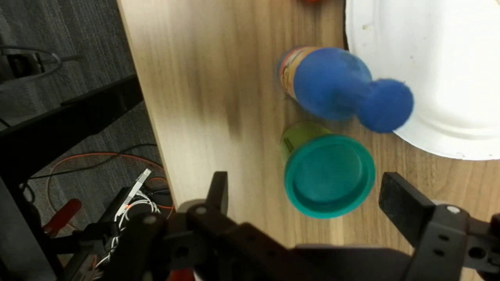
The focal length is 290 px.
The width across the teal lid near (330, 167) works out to 5.0 centimetres.
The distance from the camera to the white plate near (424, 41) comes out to 19.0 centimetres.
